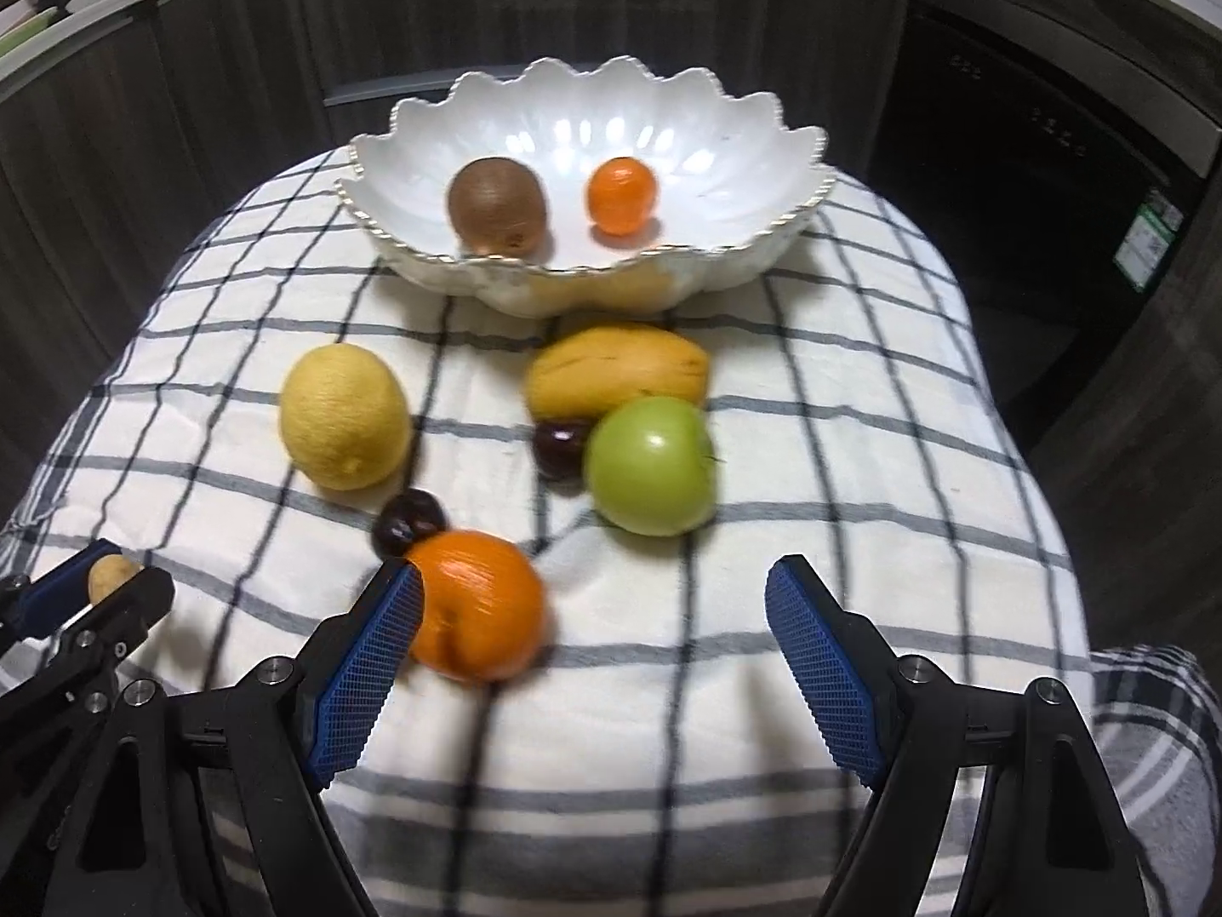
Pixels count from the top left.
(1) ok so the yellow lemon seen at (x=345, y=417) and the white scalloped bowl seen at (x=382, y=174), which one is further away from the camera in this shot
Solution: The white scalloped bowl.
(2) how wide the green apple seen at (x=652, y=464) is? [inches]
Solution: Around 1.8 in.
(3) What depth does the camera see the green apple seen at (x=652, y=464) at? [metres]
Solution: Around 0.168 m.
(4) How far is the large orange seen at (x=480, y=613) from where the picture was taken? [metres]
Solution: Around 0.137 m.
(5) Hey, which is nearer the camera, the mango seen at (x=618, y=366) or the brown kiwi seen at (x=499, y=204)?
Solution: The mango.
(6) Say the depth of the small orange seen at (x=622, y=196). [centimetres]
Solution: Around 26.7 cm.
